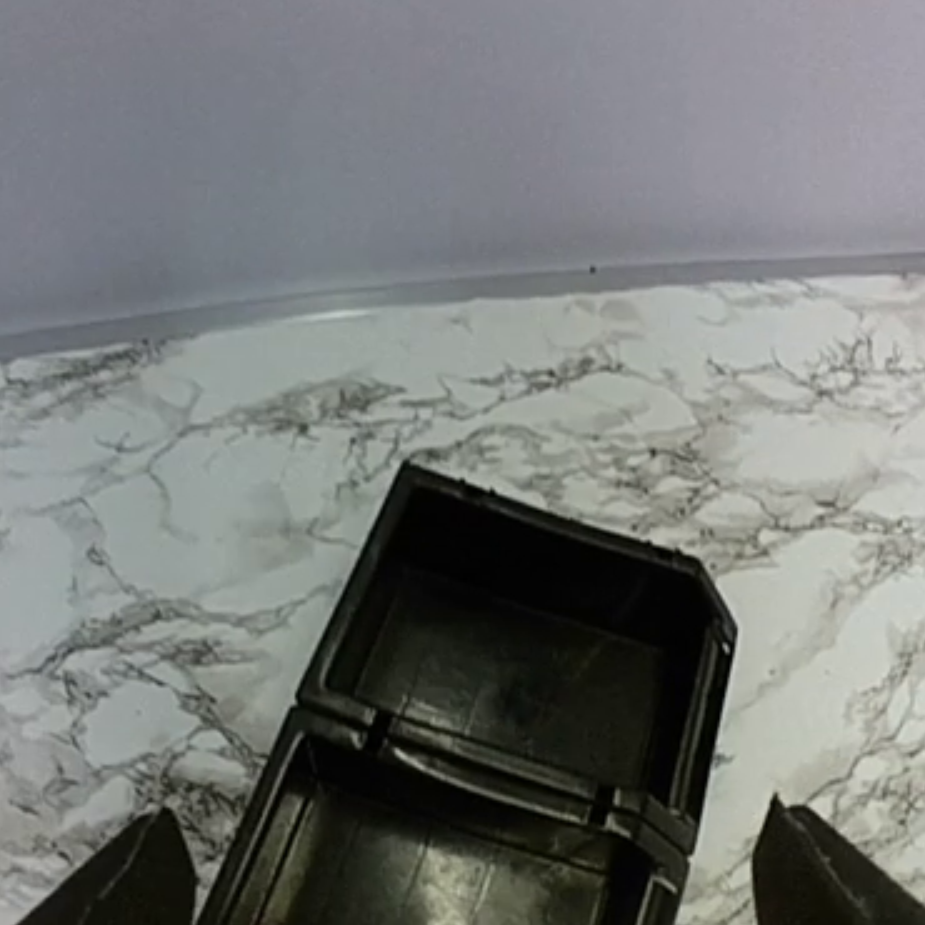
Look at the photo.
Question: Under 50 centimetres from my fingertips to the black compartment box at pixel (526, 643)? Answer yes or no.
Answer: yes

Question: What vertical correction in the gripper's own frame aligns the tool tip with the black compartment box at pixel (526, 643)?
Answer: 18.4 centimetres down

